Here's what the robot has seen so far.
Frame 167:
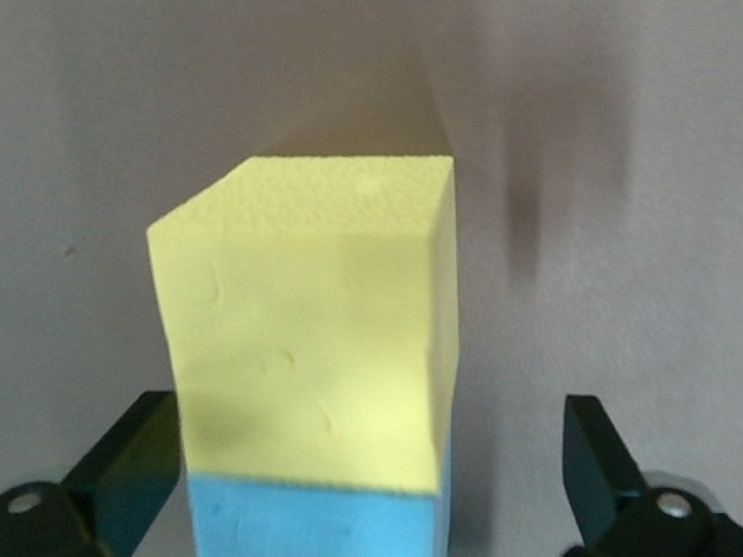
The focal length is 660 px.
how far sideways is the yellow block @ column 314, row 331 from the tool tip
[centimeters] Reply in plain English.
Should be 1.0 cm to the left.

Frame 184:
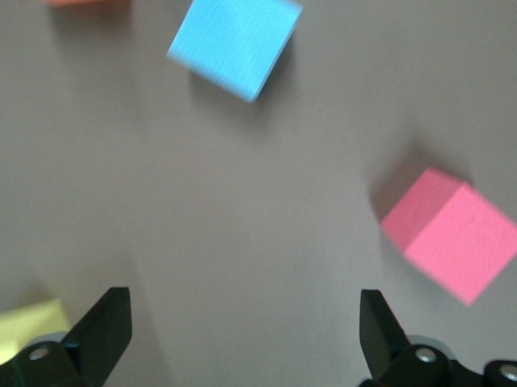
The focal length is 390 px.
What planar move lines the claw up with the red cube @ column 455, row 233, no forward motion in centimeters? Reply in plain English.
Just 13.1 cm to the right and 0.9 cm up.

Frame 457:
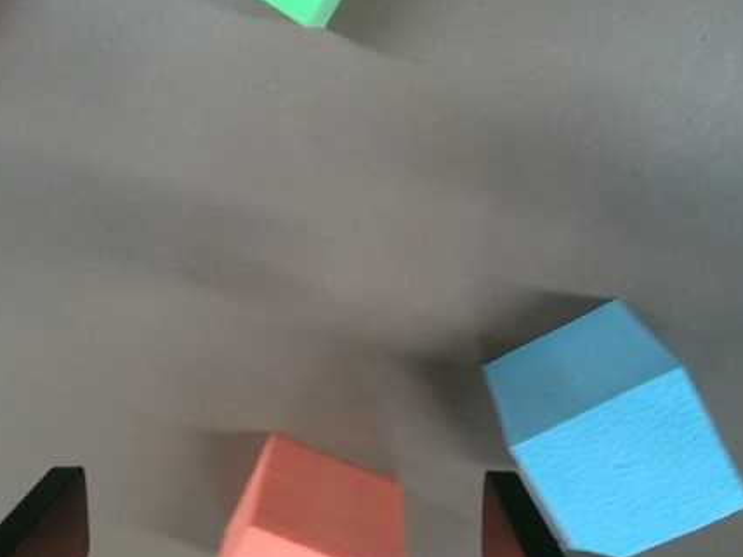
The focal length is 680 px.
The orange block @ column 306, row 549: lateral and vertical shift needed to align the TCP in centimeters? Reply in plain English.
You'd go 0.3 cm to the right and 5.2 cm down.

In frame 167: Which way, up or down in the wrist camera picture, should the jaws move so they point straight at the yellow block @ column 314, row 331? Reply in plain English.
Nudge it up.

